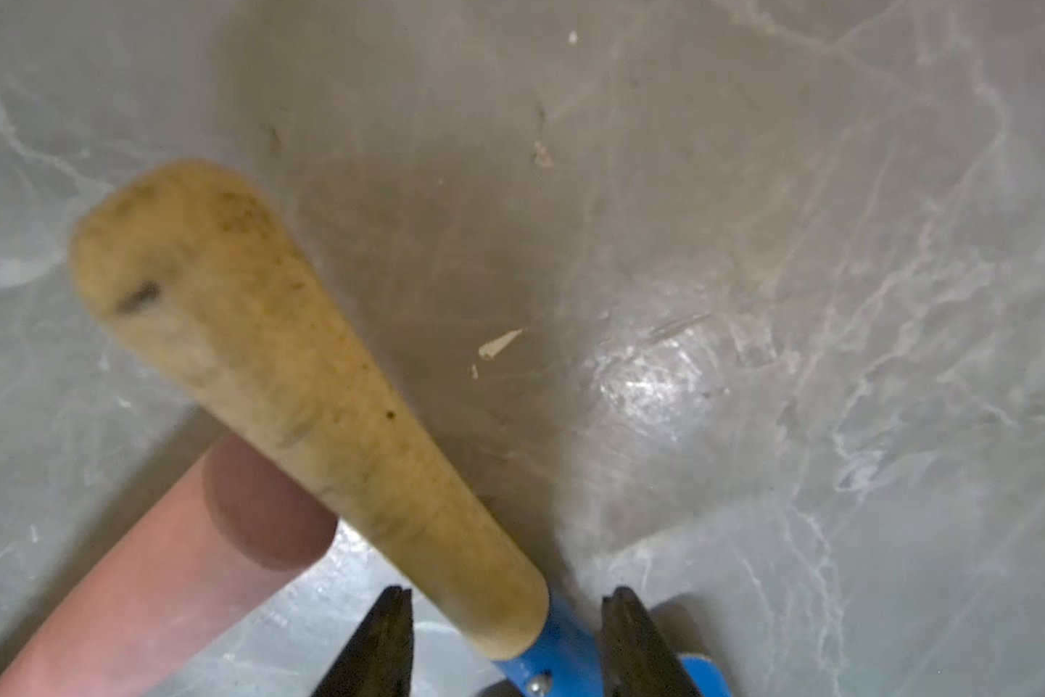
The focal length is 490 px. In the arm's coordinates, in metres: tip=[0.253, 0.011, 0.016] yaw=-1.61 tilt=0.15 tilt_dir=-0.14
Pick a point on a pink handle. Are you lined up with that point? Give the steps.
Pink handle: pixel (235, 529)
Spot straight below the gripper: (501, 614)
Gap right in the image ≈ -0.042 m
Gap up in the image ≈ 0.026 m
Image right, in the arm's axes = (cos(yaw), sin(yaw)) = (cos(-1.61), sin(-1.61)) = (-0.039, -0.999)
Image up, in the arm's axes = (-sin(yaw), cos(yaw)) = (0.999, -0.039)
Move = gap right * image right + gap up * image up = -0.042 * (-0.039, -0.999) + 0.026 * (0.999, -0.039) = (0.028, 0.041) m
Target = tip + move = (0.253, 0.011) + (0.028, 0.041) = (0.281, 0.052) m
Length of the move = sqrt(0.028^2 + 0.041^2) = 0.050 m
Lined up (within 0.02 m)? 0.050 >= 0.02, so no
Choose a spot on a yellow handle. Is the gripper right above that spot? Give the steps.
Yellow handle: pixel (196, 279)
Spot straight below the gripper: (501, 614)
Gap right in the image ≈ -0.034 m
Gap up in the image ≈ 0.066 m
Image right, in the arm's axes = (cos(yaw), sin(yaw)) = (cos(-1.61), sin(-1.61)) = (-0.039, -0.999)
Image up, in the arm's axes = (-sin(yaw), cos(yaw)) = (0.999, -0.039)
Move = gap right * image right + gap up * image up = -0.034 * (-0.039, -0.999) + 0.066 * (0.999, -0.039) = (0.067, 0.031) m
Target = tip + move = (0.253, 0.011) + (0.067, 0.031) = (0.320, 0.042) m
Length of the move = sqrt(0.067^2 + 0.031^2) = 0.074 m
Lined up (within 0.02 m)? 0.074 >= 0.02, so no
